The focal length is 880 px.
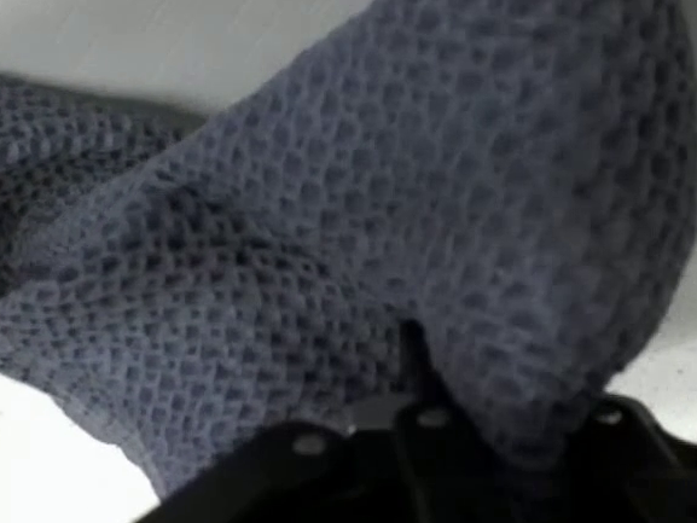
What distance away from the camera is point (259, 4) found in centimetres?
22.1

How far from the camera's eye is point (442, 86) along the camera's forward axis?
126mm

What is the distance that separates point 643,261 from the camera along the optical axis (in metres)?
0.123

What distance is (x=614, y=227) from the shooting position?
0.397ft

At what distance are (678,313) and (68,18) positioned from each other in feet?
0.684

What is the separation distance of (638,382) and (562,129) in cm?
21.7

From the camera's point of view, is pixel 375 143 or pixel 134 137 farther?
pixel 134 137

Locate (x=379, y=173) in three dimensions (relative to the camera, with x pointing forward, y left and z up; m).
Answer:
(0.137, -0.005, 0.014)

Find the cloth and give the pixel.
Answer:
(313,210)

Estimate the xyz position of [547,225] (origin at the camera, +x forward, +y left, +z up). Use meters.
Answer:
(0.121, -0.027, 0.005)

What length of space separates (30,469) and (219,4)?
199 mm

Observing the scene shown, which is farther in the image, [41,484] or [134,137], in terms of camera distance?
[41,484]

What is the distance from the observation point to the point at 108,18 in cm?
22.1

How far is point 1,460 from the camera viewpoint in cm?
32.4

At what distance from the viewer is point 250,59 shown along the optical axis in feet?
0.756

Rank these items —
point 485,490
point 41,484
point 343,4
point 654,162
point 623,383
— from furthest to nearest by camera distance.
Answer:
point 41,484 > point 623,383 > point 343,4 > point 654,162 > point 485,490

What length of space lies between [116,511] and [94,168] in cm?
17.4

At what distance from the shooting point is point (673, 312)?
293 mm
